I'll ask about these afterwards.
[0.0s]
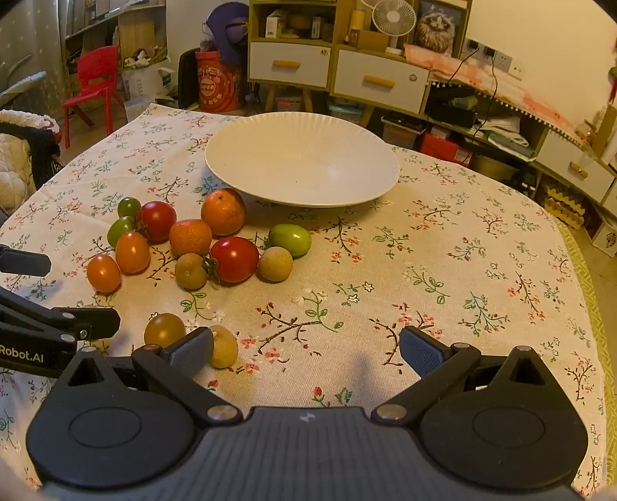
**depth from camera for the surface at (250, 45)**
96.7 centimetres

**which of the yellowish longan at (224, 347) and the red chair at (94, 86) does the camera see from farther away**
The red chair

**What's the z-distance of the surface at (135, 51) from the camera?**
114.0 centimetres

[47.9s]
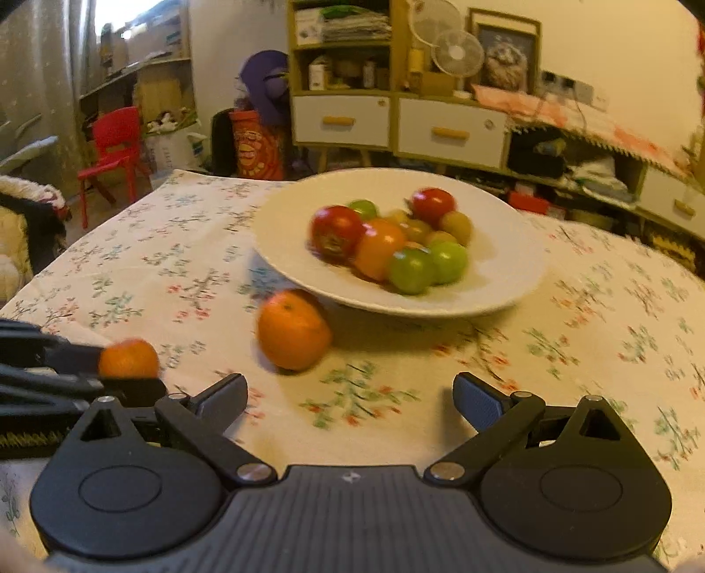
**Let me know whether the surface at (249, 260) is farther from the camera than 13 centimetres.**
Yep

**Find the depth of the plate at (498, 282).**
18.8 centimetres

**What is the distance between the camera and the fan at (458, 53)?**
86.0 centimetres

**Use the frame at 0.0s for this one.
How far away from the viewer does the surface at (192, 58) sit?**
109.3 centimetres

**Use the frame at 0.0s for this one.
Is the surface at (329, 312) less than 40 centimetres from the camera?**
Yep

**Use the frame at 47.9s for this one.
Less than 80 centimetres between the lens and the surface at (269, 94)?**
Nope

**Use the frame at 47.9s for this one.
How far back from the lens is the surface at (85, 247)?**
30.2 centimetres

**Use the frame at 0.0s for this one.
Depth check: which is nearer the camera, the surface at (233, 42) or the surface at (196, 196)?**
The surface at (196, 196)

